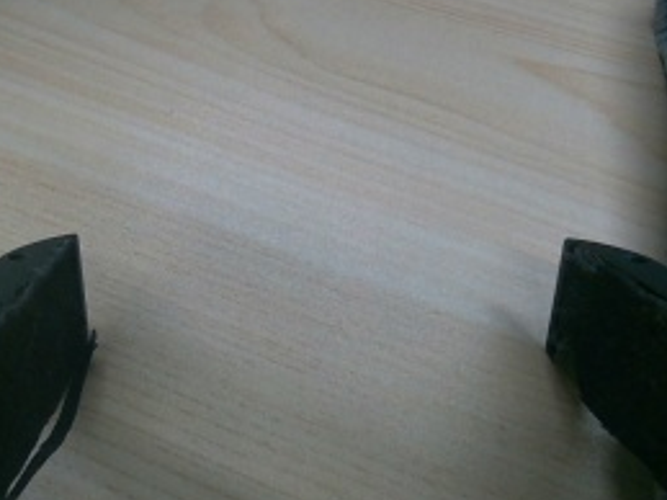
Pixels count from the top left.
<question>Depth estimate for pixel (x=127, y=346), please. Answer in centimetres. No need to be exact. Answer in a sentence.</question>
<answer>The z-distance from the camera to pixel (x=127, y=346) is 10 cm.</answer>
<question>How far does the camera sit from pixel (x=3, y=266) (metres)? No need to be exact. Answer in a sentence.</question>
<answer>From the lens, pixel (x=3, y=266) is about 0.07 m away.</answer>
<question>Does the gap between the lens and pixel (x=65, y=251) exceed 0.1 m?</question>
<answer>nope</answer>
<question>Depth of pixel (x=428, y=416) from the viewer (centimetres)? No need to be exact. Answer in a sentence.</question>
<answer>From the viewpoint of this photo, pixel (x=428, y=416) is 10 cm away.</answer>
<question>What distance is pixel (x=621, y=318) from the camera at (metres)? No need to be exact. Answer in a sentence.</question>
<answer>Looking through the camera, pixel (x=621, y=318) is about 0.08 m away.</answer>
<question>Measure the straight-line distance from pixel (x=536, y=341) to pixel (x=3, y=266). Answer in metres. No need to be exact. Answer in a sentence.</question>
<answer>The distance separating pixel (x=536, y=341) and pixel (x=3, y=266) is roughly 0.09 m.</answer>
